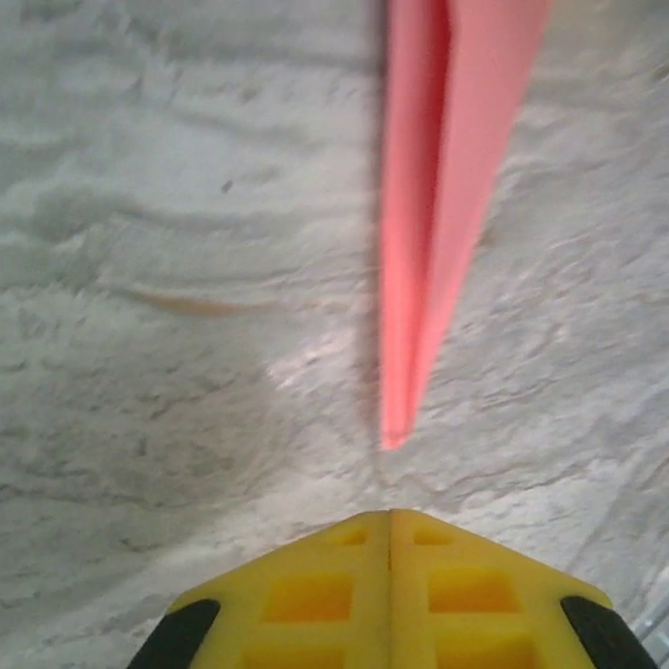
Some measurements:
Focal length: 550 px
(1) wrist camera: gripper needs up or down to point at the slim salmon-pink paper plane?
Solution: Up
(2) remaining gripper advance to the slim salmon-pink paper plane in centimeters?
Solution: 4.5 centimetres
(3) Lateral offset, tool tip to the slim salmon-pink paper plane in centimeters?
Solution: 1.4 centimetres to the right
